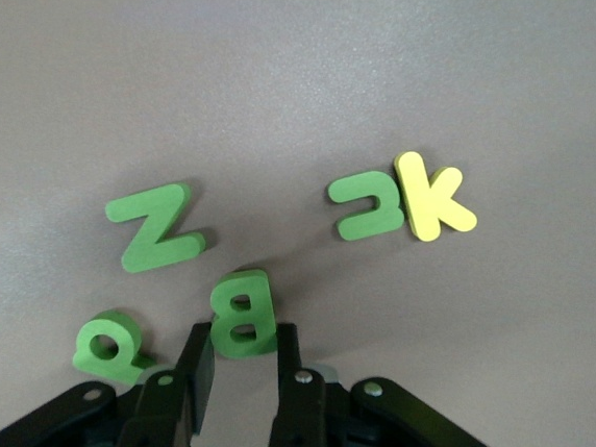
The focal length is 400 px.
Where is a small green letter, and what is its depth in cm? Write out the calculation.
Position in the image: (234, 314)
Endpoints: (234, 272), (247, 356)
Span in pixels = √((247 - 234)² + (356 - 272)²) = 85 px
Actual span ≈ 3.2 cm
Distance = focal length · actual span / span in pixels = 400 · 3.2 / 85 = 15.1 cm
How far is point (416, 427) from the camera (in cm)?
9.3
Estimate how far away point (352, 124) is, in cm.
15.1
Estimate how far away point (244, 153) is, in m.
0.154
